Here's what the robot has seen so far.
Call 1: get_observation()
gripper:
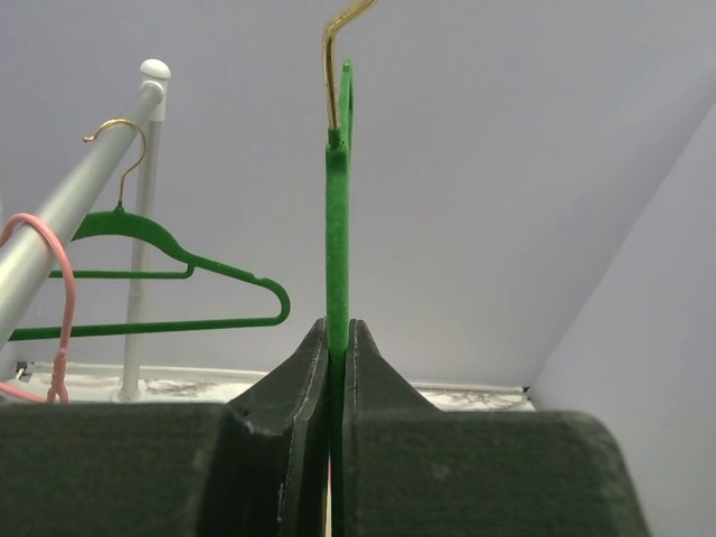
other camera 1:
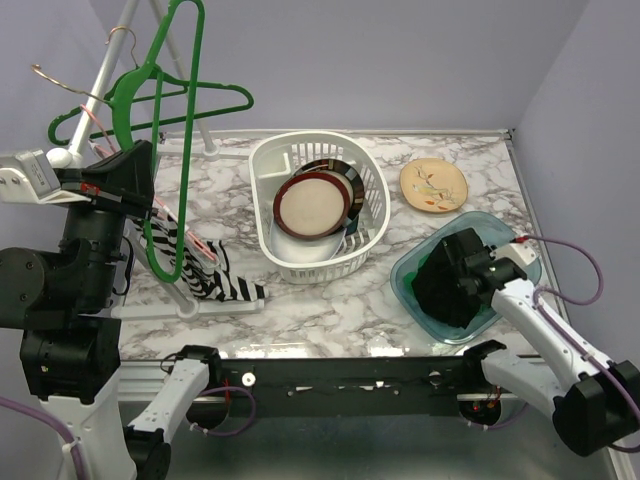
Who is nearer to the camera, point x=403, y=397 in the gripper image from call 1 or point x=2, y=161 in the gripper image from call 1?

point x=403, y=397 in the gripper image from call 1

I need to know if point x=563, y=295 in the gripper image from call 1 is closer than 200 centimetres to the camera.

Yep

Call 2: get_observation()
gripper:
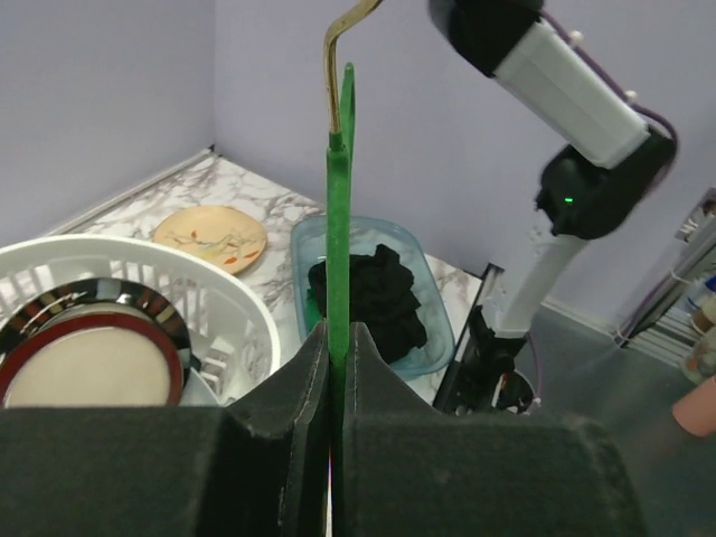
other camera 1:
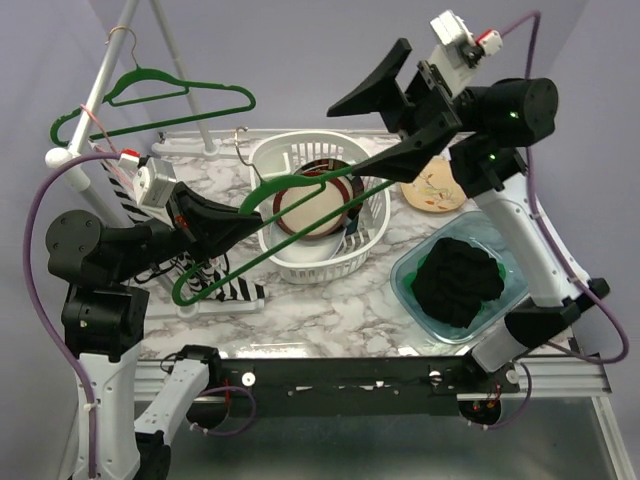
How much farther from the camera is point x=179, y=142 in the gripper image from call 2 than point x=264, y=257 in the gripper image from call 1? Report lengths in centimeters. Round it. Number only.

18

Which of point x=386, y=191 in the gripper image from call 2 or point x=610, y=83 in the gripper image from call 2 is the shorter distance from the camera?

point x=610, y=83 in the gripper image from call 2

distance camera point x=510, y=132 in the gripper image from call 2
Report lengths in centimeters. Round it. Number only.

80

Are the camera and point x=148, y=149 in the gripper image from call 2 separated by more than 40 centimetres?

Yep

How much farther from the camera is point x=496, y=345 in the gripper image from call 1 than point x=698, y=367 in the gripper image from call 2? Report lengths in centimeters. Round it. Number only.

26

